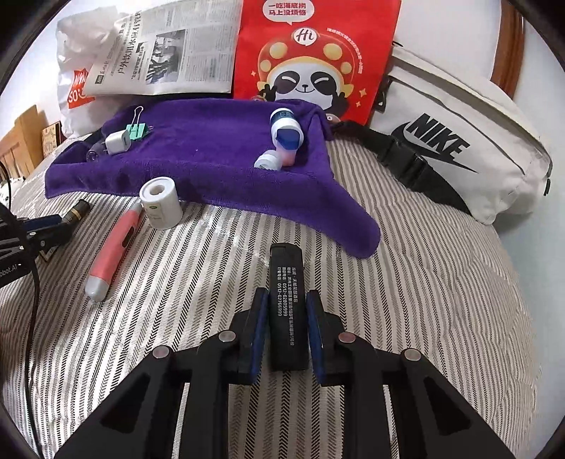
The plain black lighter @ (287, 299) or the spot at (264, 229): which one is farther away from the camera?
The spot at (264, 229), it's more distant.

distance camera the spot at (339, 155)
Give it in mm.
It's roughly 268 millimeters from the lens.

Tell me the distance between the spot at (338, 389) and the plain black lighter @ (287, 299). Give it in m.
It's about 0.060 meters.

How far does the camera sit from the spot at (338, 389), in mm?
That's 96 millimeters.

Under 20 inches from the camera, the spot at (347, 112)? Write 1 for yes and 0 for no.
1

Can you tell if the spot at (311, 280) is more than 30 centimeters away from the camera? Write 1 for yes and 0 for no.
0

